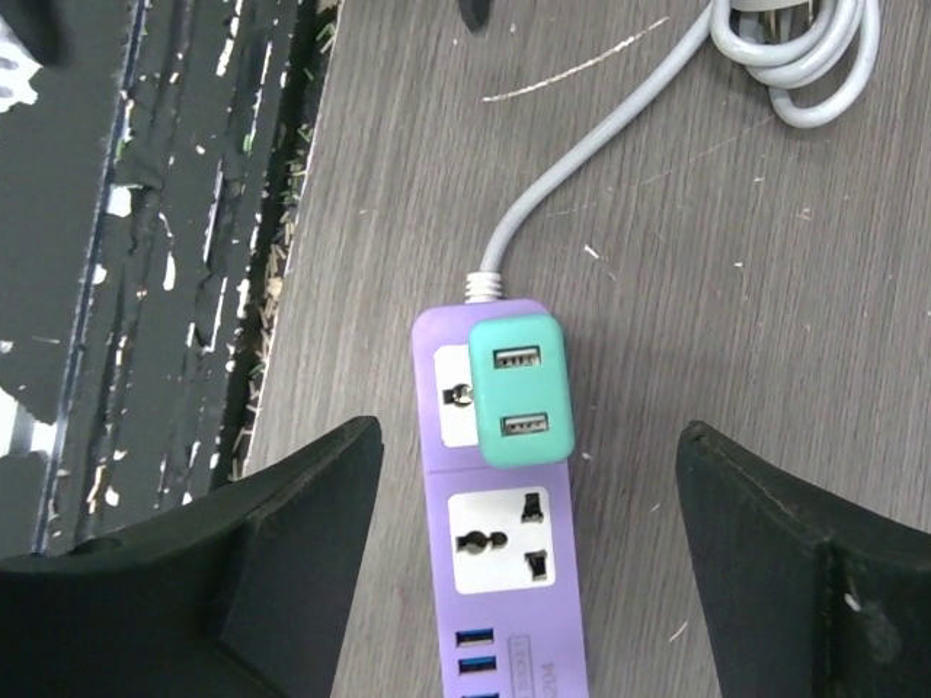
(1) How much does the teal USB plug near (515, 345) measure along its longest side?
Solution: Around 4 centimetres long.
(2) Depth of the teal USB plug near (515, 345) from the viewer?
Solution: 17 centimetres.
